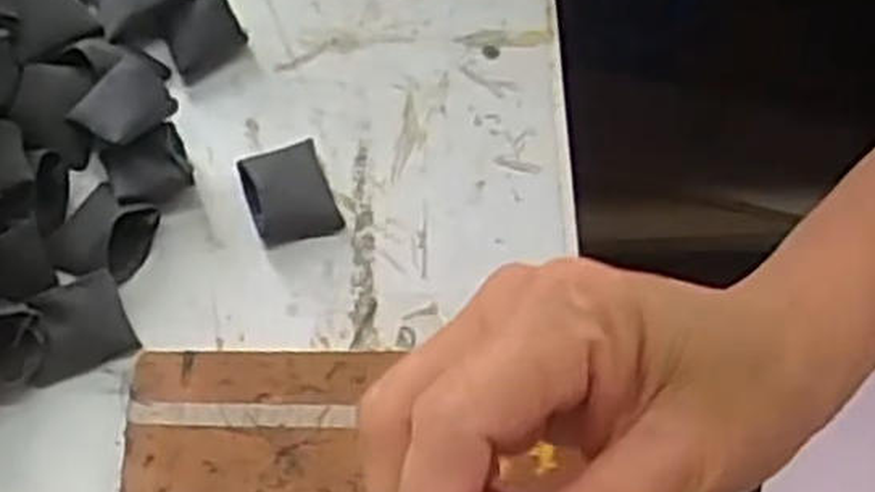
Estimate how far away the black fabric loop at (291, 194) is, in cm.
45.3
